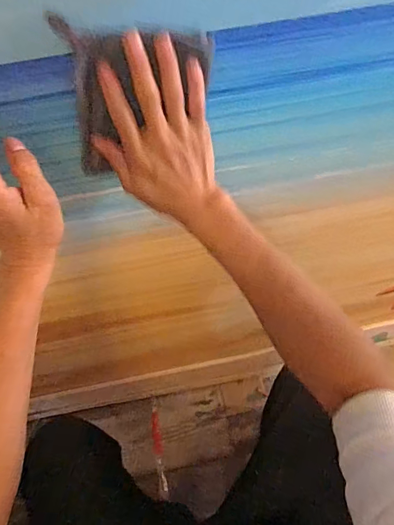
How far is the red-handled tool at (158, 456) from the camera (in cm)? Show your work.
Edges: (153, 400), (164, 500)
Real span across the line of sight ≈ 22.8 cm
Apparent span = √((164 − 153)² + (500 − 400)²) = 101 px
Focal length ≈ 400 px
Distance from the camera = focal length × real span / apparent span = 400 × 22.8 / 101 = 90.3 cm
